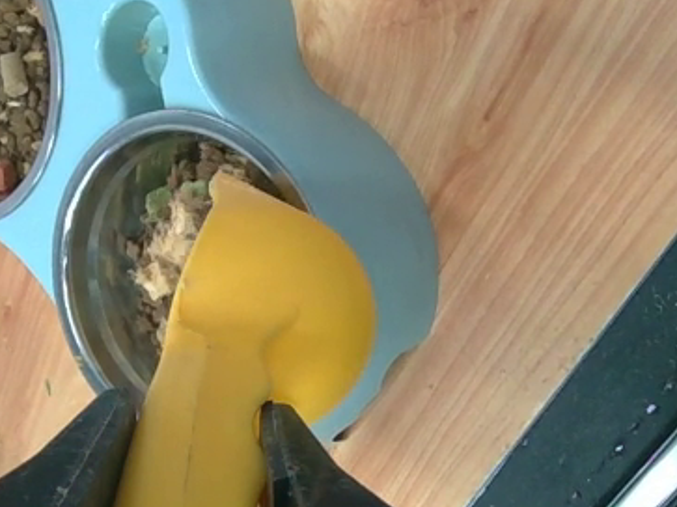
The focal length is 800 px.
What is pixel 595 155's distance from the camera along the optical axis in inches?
10.88

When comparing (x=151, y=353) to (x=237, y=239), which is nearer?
(x=237, y=239)

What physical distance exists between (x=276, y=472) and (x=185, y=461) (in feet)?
0.056

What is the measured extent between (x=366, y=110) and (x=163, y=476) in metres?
0.225

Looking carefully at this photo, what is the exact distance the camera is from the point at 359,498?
0.094m

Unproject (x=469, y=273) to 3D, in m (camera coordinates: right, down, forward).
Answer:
(0.046, 0.008, 0.302)

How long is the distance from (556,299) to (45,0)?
22.6cm

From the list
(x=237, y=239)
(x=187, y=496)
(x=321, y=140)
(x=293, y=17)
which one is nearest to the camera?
(x=187, y=496)

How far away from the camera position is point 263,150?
27.7cm

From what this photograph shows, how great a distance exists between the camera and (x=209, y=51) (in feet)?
0.949

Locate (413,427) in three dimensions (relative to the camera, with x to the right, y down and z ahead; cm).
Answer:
(2.9, 7.0, 32.0)

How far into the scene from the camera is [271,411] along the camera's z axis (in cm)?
13.1

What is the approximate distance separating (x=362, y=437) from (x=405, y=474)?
23 millimetres

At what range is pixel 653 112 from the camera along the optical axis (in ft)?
0.876

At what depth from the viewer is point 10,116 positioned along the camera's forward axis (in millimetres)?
364

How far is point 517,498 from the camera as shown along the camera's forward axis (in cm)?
31.1

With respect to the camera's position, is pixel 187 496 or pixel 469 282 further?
pixel 469 282

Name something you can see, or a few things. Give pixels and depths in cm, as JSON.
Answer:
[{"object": "yellow scoop", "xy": [276, 295], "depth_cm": 17.7}]
